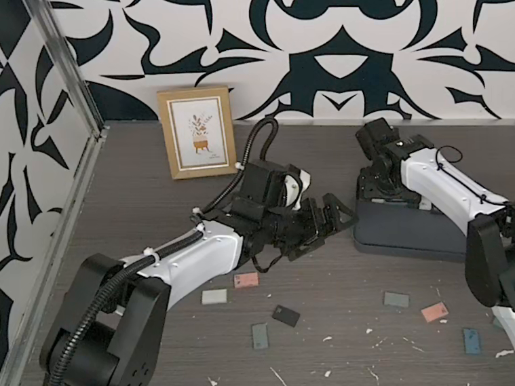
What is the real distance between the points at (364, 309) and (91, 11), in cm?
79.3
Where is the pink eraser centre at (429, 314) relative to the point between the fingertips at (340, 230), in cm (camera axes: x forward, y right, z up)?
2.9, 16.3, -15.4
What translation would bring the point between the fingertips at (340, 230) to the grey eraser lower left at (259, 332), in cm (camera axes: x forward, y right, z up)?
0.4, -14.1, -17.9
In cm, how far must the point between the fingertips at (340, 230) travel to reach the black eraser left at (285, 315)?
18.8
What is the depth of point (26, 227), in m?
0.993
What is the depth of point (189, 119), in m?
1.069
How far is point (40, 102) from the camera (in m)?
1.044
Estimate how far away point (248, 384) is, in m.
0.858
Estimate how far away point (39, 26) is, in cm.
102.1
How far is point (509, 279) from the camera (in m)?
0.662
